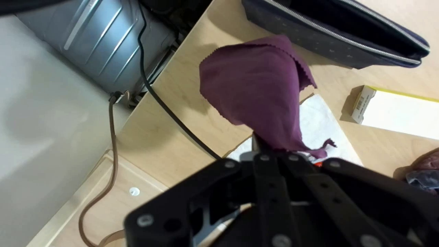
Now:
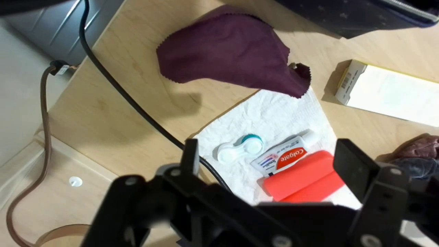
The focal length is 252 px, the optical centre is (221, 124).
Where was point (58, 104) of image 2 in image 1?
[124, 129]
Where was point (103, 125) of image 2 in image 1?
[157, 145]
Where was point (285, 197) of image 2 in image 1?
hidden
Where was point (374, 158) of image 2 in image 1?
[392, 171]
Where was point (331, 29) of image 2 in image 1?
[343, 63]
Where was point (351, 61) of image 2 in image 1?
[363, 86]
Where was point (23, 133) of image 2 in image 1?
[81, 152]
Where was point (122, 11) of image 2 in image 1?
[175, 57]
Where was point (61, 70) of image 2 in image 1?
[118, 99]
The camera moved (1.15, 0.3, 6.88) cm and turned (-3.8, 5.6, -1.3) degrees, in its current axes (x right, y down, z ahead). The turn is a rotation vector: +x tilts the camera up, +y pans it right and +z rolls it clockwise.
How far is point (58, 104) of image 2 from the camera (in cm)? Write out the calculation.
Same point in image 1: (124, 129)
Lens distortion: small
Without the rotation = (124, 129) rotated by (3.8, -5.6, 1.3) degrees = (94, 110)
Shift in x = 94 - 58 = 36 px
Pixels from centre = 94 - 221 = -127 px
Depth = (focal length * move right - pixels from centre * move ahead) / shift = (252 * 1.15 - (-127) * 6.88) / 36 = (289.8 - (-873.76)) / 36 = 1163.56 / 36 = 32.3 cm
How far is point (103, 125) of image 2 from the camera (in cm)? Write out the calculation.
Same point in image 1: (157, 145)
Lens distortion: small
Without the rotation = (157, 145) rotated by (3.8, -5.6, 1.3) degrees = (130, 127)
Shift in x = 130 - 103 = 27 px
Pixels from centre = 130 - 221 = -91 px
Depth = (focal length * move right - pixels from centre * move ahead) / shift = (252 * 1.15 - (-91) * 6.88) / 27 = (289.8 - (-626.08)) / 27 = 915.88 / 27 = 33.9 cm
